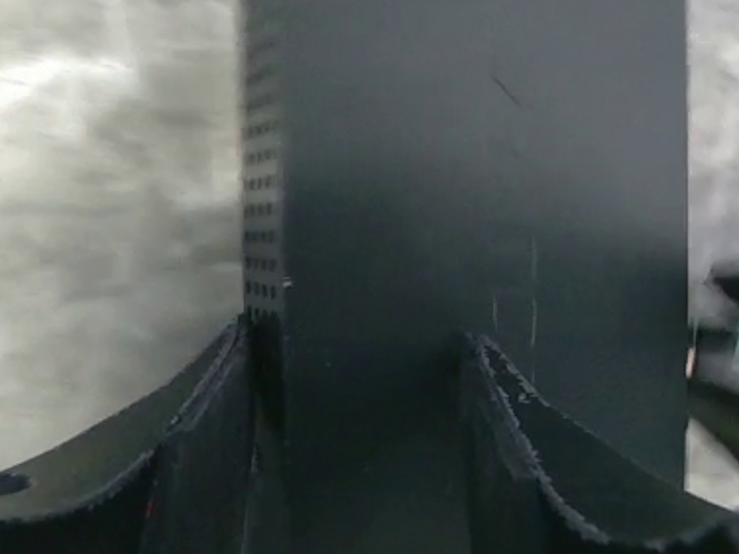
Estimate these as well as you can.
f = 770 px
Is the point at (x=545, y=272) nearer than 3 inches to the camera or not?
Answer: No.
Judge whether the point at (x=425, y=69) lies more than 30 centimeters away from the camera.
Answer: No.
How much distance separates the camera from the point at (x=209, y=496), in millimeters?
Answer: Estimated at 96 millimeters.
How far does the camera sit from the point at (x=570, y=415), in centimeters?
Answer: It's roughly 16.1 centimeters from the lens.
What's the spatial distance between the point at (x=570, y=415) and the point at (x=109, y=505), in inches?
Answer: That's roughly 4.5 inches.
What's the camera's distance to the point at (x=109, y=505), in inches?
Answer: It's roughly 2.7 inches from the lens.
